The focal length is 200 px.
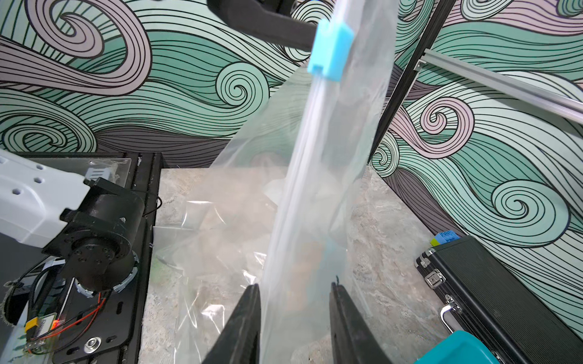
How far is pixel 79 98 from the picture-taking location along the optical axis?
41.7cm

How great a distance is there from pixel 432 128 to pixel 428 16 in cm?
30.4

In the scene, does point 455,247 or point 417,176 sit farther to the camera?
point 417,176

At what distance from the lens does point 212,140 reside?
1.926 ft

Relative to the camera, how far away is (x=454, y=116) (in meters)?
0.60

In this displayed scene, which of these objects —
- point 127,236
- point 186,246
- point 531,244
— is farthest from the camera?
point 531,244

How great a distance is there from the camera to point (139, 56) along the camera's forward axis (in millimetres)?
413

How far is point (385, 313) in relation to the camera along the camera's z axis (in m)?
0.41

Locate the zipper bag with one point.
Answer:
(315,158)

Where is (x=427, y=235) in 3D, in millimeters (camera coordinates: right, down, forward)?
(392, 156, 616)

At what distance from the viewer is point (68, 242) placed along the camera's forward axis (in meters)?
0.22

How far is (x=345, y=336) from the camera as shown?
0.214 feet

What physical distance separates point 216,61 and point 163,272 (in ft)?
1.39

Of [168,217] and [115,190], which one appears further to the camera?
[168,217]

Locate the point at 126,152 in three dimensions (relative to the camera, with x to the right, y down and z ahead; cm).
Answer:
(-43.2, -6.7, 51.7)

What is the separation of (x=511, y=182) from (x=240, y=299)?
2.256 ft

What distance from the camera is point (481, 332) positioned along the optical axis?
1.282 feet

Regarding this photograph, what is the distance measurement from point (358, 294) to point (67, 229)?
17.86 inches
